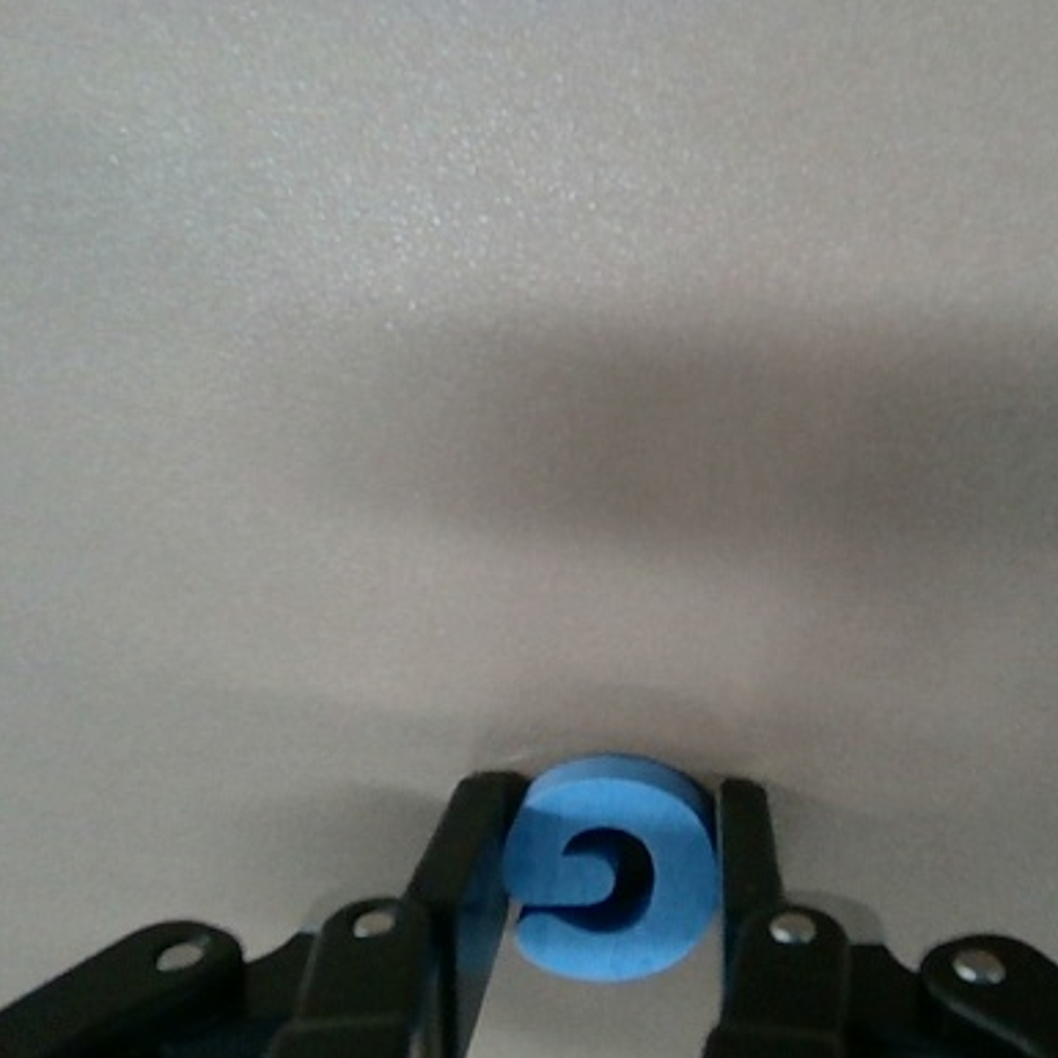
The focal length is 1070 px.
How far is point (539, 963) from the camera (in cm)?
15.5
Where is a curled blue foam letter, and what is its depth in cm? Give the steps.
Pixel: (608, 853)
Edge pixels: (611, 757), (611, 979)
Apparent size = 979 - 757 = 222 px
True size ≈ 3.2 cm
Distance from the camera = focal length · true size / apparent size = 1070 · 3.2 / 222 = 15.4 cm
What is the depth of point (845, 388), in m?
0.150
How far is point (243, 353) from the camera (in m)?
0.152
